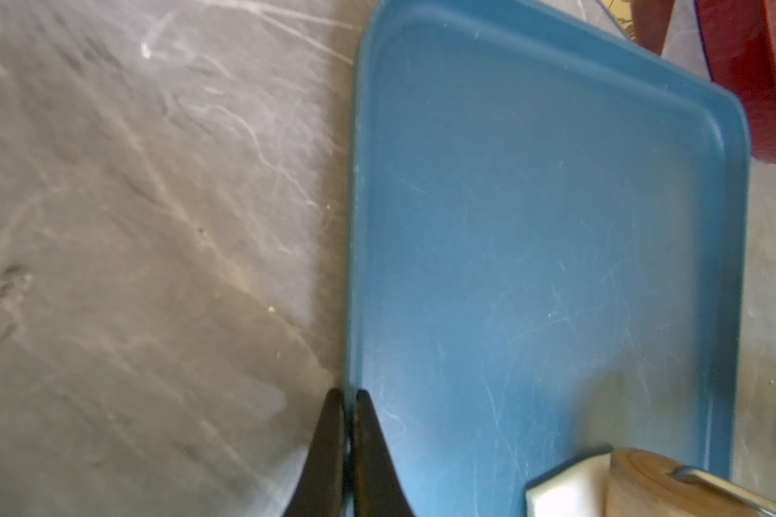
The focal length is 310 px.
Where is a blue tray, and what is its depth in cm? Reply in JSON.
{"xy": [550, 161], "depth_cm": 13.1}
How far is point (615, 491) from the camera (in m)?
0.13
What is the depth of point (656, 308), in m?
0.16
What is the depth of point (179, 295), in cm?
8.0
